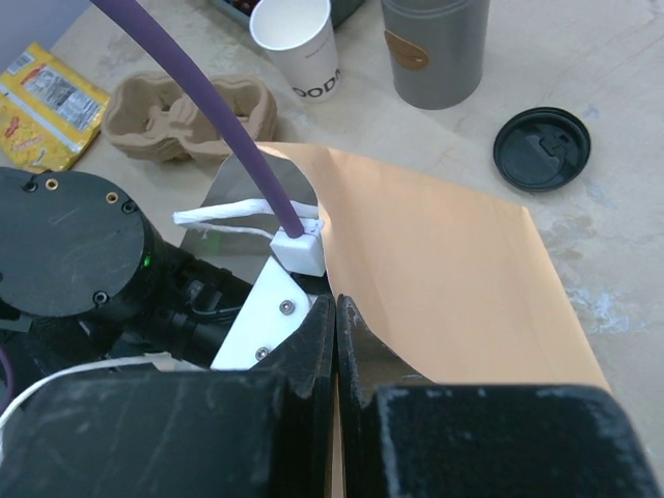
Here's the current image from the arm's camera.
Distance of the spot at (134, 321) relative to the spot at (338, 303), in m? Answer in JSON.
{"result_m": 0.127}
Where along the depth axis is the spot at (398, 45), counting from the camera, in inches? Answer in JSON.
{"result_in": 15.8}
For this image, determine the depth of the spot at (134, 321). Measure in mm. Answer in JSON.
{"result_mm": 205}
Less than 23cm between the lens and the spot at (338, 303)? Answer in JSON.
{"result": true}
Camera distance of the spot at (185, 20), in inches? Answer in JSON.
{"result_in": 24.4}
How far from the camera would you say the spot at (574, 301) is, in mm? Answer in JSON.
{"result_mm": 389}
